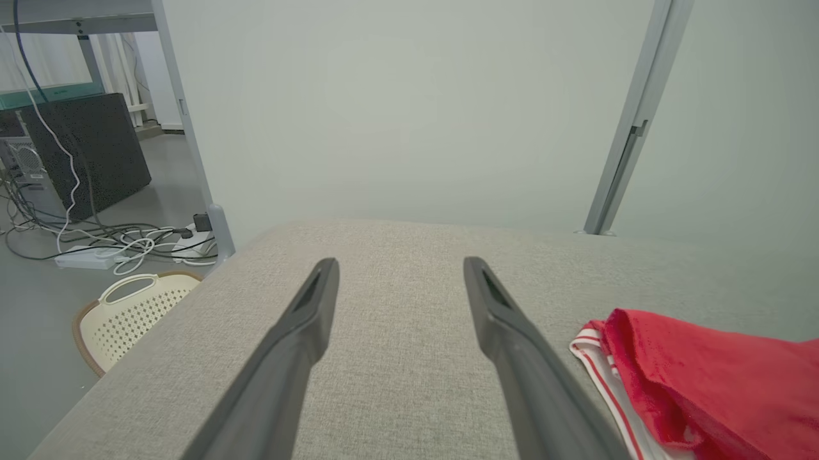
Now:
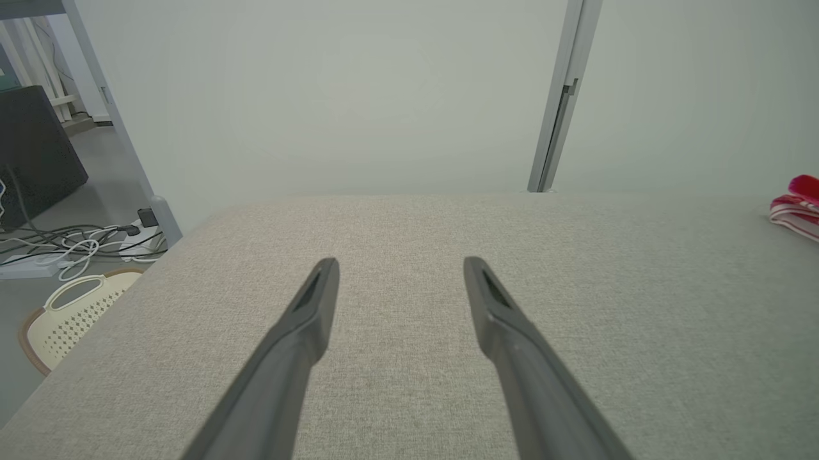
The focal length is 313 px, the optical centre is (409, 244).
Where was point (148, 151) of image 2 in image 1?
[214, 161]
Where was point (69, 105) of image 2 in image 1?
[142, 112]
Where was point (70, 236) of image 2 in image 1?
[129, 233]
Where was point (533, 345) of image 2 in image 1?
on the gripper
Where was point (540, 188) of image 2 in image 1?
[597, 230]
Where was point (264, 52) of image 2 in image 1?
[334, 77]
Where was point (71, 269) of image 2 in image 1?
[125, 265]
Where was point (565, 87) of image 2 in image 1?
[633, 127]
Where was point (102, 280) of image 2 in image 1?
[155, 279]
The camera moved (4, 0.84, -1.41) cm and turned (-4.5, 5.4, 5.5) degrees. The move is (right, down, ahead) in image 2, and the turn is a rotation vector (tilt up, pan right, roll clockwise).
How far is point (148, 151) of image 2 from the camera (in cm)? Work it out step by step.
Same point in image 1: (214, 161)
Lens distortion: too large to triangulate
Depth by eye ≈ 73.3 cm
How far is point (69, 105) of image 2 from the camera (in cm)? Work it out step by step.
Same point in image 1: (142, 112)
Lens distortion: too large to triangulate
Depth by eye ≈ 213.6 cm
